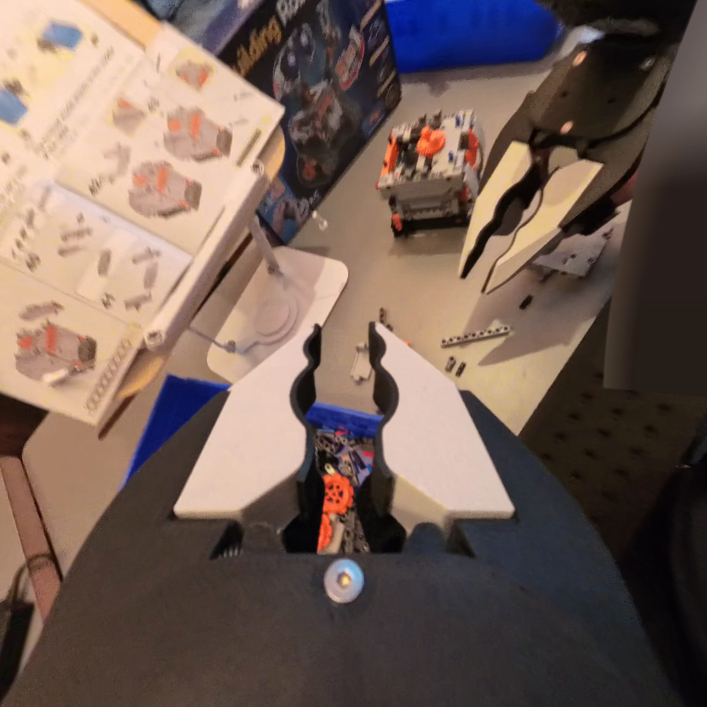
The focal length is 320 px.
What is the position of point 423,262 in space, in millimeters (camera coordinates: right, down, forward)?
(90, -116, 414)

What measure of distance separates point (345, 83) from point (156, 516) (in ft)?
1.83

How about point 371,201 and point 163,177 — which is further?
point 371,201

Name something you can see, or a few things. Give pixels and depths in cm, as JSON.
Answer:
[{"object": "orange gear", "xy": [336, 498], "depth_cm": 32.8}, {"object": "blue bin", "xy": [173, 412], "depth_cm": 37.2}, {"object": "instruction booklet", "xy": [92, 188], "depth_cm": 27.3}]

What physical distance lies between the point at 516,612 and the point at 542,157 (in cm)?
29.6

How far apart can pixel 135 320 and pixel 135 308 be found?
0.035 ft

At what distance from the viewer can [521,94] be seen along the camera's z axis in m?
0.45

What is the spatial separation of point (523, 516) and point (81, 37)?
46.3 cm

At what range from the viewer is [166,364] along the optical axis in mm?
523

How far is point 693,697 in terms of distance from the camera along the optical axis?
0.21 m

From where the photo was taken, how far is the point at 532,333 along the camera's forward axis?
0.34 meters

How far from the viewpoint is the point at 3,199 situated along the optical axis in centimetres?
25.4

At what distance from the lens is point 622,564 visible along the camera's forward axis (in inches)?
9.63

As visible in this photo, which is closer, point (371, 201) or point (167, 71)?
point (167, 71)

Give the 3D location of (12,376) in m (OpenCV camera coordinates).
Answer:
(-0.285, 0.020, 0.258)

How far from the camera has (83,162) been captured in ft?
0.90

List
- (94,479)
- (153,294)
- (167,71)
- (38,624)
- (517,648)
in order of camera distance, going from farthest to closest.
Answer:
(94,479)
(38,624)
(167,71)
(153,294)
(517,648)

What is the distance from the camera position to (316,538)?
0.31 meters
